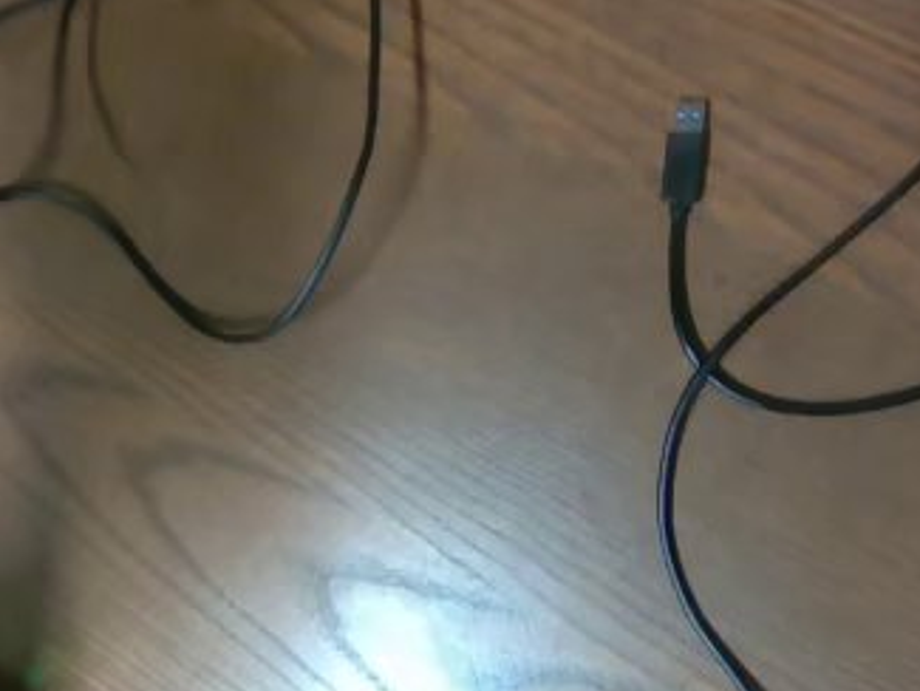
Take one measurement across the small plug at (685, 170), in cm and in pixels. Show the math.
True size ≈ 4.4 cm
Edges: (681, 211), (692, 101)
Apparent size = √((692 − 681)² + (211 − 101)²) = 111 px
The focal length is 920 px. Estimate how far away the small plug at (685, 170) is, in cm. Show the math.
Distance = focal length × true size / apparent size = 920 × 4.4 / 111 = 36.5 cm
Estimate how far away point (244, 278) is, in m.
0.442
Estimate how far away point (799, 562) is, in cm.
37.1
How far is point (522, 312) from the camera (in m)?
0.400
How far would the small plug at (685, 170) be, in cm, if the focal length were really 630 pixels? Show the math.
Distance = focal length × true size / apparent size = 630 × 4.4 / 111 = 25.0 cm
